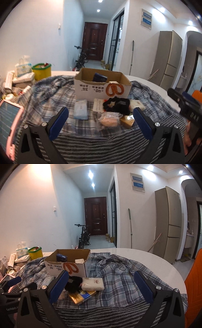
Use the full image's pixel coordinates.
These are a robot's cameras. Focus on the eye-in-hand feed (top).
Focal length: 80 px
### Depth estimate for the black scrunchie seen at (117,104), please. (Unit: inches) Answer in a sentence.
The range from the camera to the black scrunchie seen at (117,104) is 9.0 inches.

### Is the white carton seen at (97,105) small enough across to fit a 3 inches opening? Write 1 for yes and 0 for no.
1

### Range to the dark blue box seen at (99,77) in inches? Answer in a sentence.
In camera coordinates, the dark blue box seen at (99,77) has a depth of 11.1 inches.

